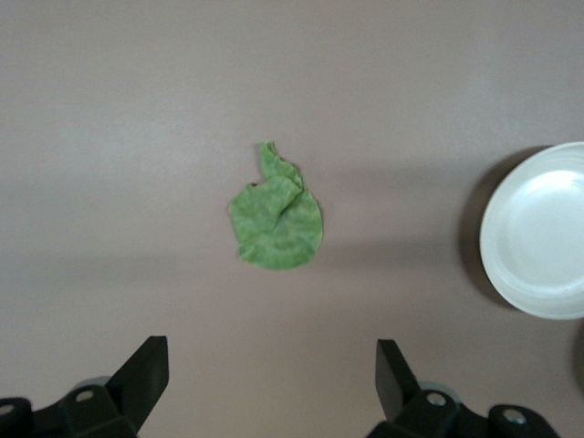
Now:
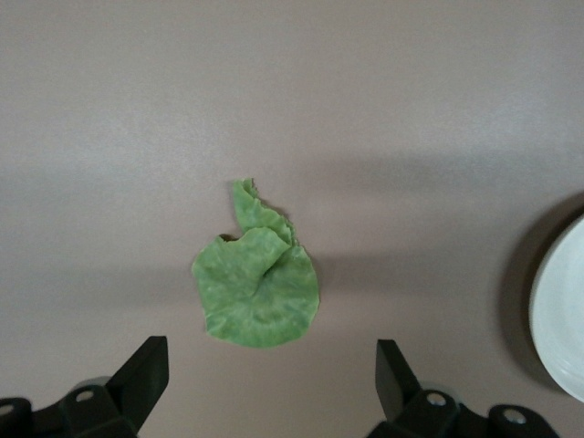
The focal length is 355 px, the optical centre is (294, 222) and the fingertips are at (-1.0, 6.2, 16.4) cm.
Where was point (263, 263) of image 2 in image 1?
[281, 202]
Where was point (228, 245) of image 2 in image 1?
[256, 189]
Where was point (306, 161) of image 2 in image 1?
[312, 128]
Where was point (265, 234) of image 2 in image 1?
[282, 180]
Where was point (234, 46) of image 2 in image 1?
[260, 42]
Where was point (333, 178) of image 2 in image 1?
[332, 141]
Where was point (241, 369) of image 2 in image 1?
[264, 287]
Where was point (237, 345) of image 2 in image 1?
[262, 268]
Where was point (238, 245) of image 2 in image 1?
[263, 189]
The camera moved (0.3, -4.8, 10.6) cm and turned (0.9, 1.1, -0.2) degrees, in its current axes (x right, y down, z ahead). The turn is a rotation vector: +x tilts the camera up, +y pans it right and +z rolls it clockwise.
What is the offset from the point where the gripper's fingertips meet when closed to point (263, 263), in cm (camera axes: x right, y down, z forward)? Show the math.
Match in image 1: (281, 202)
Lens distortion: small
Without the rotation = (281, 202) rotated by (-0.9, -1.1, 0.2) degrees = (274, 208)
Shift in y = 208 − 263 = -55 px
Pixels from centre = 208 − 222 = -14 px
Depth = (focal length × move down − pixels from centre × move ahead) ÷ shift = (355 × (-4.8) − (-14) × 10.6) ÷ (-55) = (-1704 − (-148.4)) ÷ (-55) = -1555.6 ÷ (-55) = 28.3 cm
Right of the camera = (x − centre x) × depth ÷ focal length = (263 − 294) × 28.3 ÷ 355 = -2.5 cm
Down from the camera = (y − centre y) × depth ÷ focal length = (263 − 222) × 28.3 ÷ 355 = 3.3 cm
Offset = (right, down, depth) − fingertips = (-2.5, 3.3, 28.3) − (-1.0, 6.2, 16.4) = (-1.5, -2.9, 11.9) cm
Between the fingers? no
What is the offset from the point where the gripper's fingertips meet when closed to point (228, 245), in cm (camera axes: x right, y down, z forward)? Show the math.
Match in image 1: (256, 189)
Lens distortion: small
Without the rotation = (256, 189) rotated by (-0.9, -1.1, 0.2) degrees = (249, 194)
Shift in y = 194 − 245 = -51 px
Pixels from centre = 194 − 222 = -28 px
Depth = (focal length × move down − pixels from centre × move ahead) ÷ shift = (355 × (-4.8) − (-28) × 10.6) ÷ (-51) = (-1704 − (-296.8)) ÷ (-51) = -1407.2 ÷ (-51) = 27.6 cm
Right of the camera = (x − centre x) × depth ÷ focal length = (228 − 294) × 27.6 ÷ 355 = -5.1 cm
Down from the camera = (y − centre y) × depth ÷ focal length = (245 − 222) × 27.6 ÷ 355 = 1.8 cm
Offset = (right, down, depth) − fingertips = (-5.1, 1.8, 27.6) − (-1.0, 6.2, 16.4) = (-4.1, -4.4, 11.2) cm
Between the fingers? no
